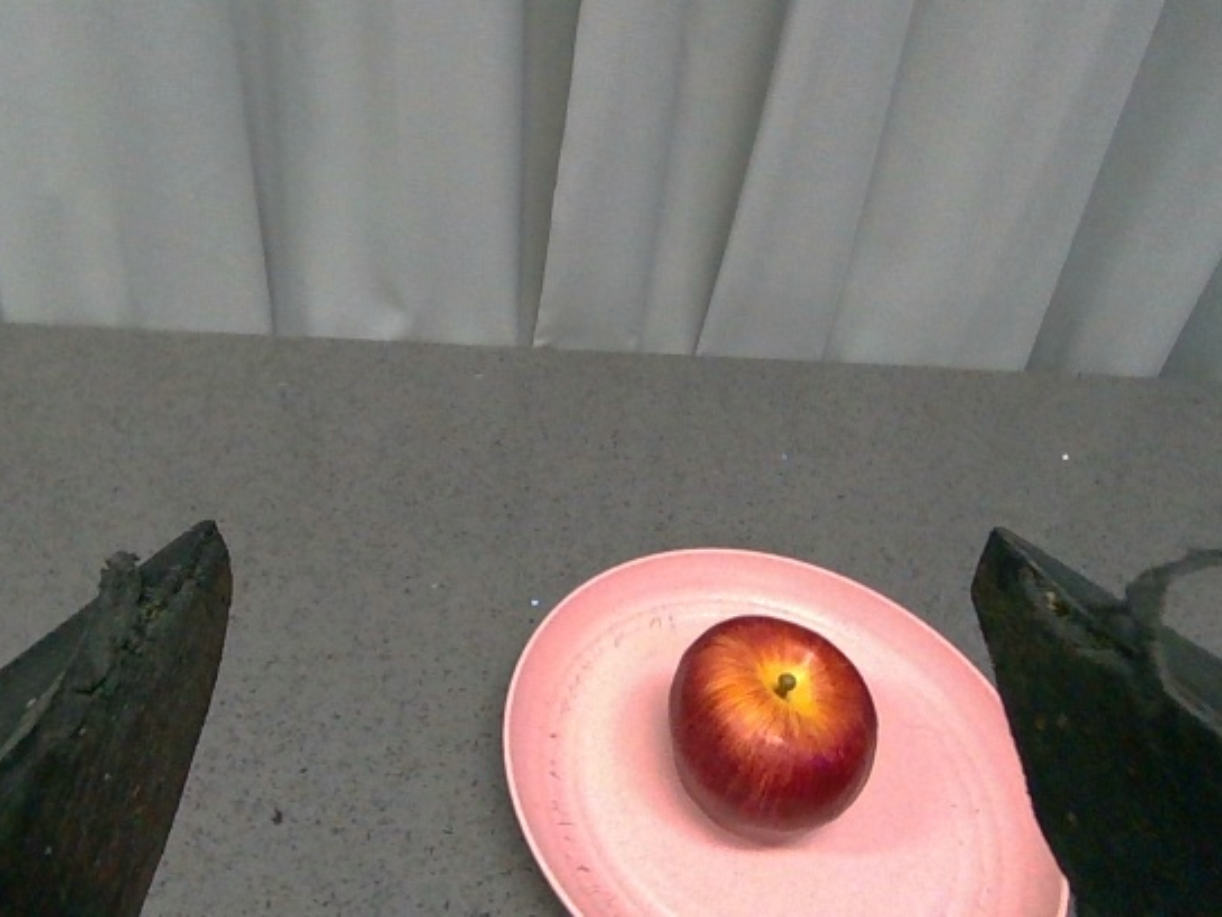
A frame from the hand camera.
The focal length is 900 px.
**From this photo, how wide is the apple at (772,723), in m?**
approximately 0.079 metres

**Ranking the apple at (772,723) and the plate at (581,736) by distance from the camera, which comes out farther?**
the plate

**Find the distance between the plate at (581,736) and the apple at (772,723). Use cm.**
approximately 9.8 centimetres

